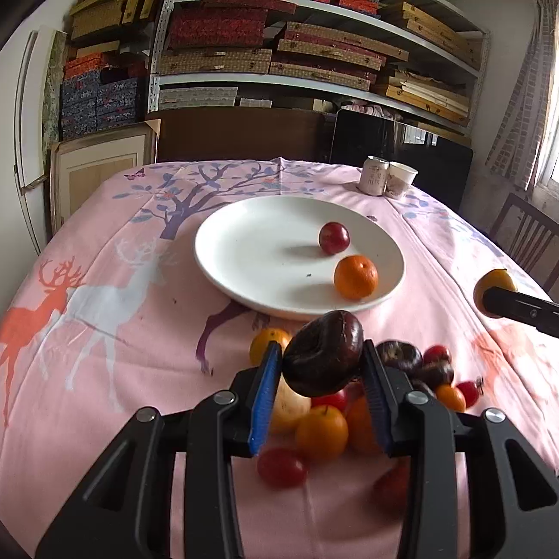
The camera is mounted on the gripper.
In this picture, how far from the camera is the small orange fruit at column 355, row 278 in centimetres? Reply in plain English. Around 26.3 centimetres.
Depth to the white plate, please. Give it in centimetres. Reply in plain English. Depth: 33.0 centimetres.
What's the dark fruit at column 322, row 356's width in centimetres? Reply in plain English. Around 4.0 centimetres across.
Which would the camera see as farther away: the dark fruit at column 322, row 356 or the can at column 374, row 171? Reply in plain English. The can sits farther back.
